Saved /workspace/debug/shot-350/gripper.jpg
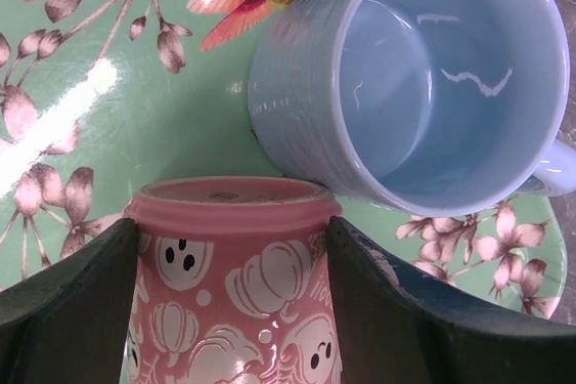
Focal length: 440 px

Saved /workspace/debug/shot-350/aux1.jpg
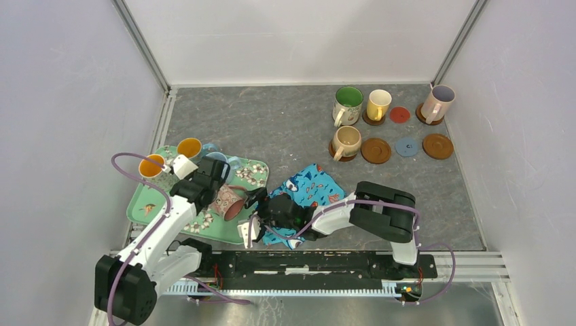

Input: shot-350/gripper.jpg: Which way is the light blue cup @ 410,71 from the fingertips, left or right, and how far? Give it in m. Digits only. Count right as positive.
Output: 0.087
